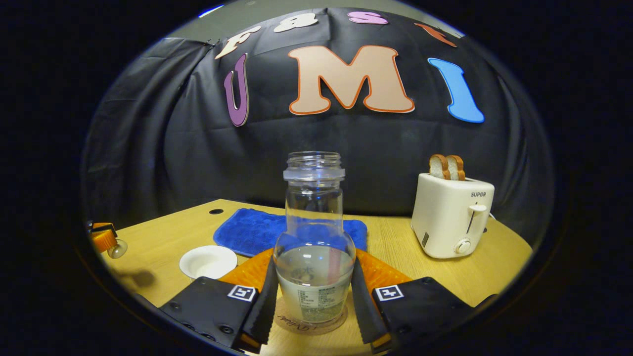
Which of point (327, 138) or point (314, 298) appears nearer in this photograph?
point (314, 298)

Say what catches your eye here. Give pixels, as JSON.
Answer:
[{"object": "coaster", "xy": [310, 322]}, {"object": "toaster", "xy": [452, 215]}, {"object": "water bottle", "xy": [314, 247]}]

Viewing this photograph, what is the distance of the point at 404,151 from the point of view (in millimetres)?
401

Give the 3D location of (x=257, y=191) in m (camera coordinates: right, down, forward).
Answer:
(-0.232, 0.040, 0.574)

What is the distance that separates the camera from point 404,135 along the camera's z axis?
389 millimetres

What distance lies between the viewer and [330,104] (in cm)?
42.4

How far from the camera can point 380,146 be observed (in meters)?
0.421

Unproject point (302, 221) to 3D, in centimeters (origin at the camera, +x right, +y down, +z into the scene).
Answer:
(-0.9, 2.8, 9.4)

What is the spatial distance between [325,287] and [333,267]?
0.018 metres

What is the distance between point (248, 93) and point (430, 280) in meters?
0.661

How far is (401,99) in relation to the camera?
14.10 inches

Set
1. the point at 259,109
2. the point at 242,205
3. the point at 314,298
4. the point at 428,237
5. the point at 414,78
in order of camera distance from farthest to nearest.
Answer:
the point at 242,205
the point at 259,109
the point at 414,78
the point at 428,237
the point at 314,298

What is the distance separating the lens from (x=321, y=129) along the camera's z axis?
456 mm

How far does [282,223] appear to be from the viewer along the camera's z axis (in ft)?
1.220

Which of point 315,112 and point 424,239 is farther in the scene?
point 315,112

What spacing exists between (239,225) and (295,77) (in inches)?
21.39

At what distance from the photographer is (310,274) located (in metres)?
0.083

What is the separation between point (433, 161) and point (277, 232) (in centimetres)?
41.2
